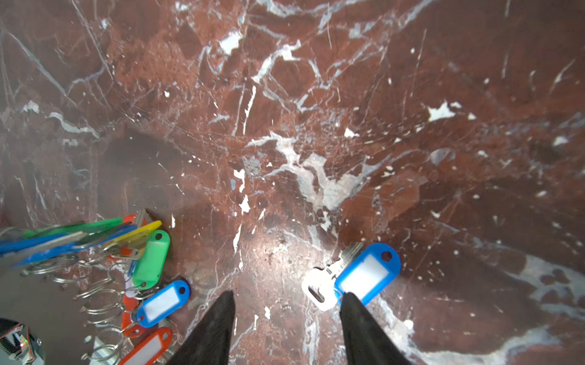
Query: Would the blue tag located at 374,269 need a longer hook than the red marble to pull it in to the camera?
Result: no
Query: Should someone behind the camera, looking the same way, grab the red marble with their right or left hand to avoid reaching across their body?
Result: left
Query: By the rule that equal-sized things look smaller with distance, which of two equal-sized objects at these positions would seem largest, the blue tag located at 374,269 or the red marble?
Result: the blue tag
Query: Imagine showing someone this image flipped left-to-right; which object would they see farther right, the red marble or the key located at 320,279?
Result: the red marble
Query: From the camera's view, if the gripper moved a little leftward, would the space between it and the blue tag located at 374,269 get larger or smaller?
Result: larger
